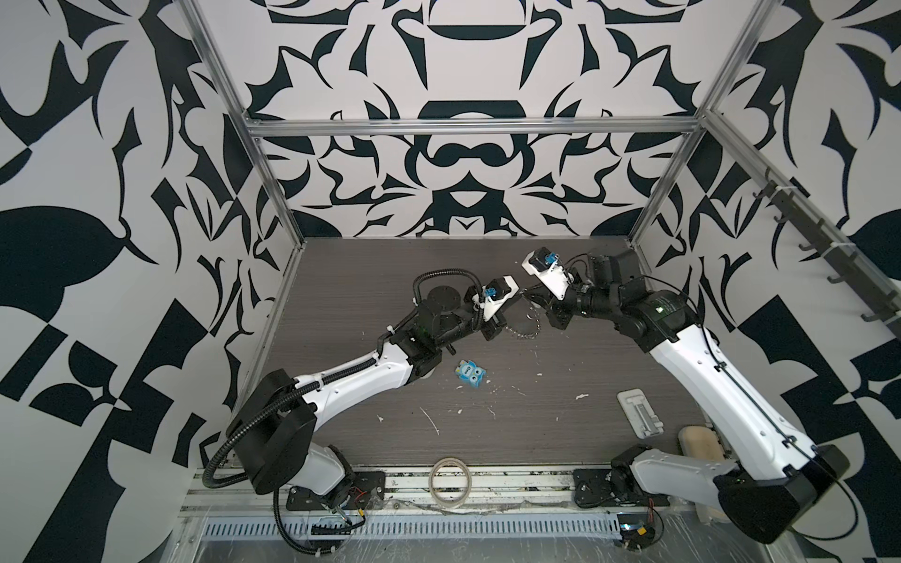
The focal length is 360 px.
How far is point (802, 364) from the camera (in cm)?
68.2
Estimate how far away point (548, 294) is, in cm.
63.2
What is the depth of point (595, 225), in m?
1.24
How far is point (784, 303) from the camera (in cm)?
72.1
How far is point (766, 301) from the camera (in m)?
0.76
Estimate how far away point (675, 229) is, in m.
1.06
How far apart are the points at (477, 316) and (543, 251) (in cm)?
17.0
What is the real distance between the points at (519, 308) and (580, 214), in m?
0.62
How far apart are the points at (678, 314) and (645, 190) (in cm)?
79.3
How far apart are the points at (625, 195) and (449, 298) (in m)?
0.84
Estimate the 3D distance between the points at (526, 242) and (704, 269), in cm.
52.3
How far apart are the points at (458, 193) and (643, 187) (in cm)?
58.6
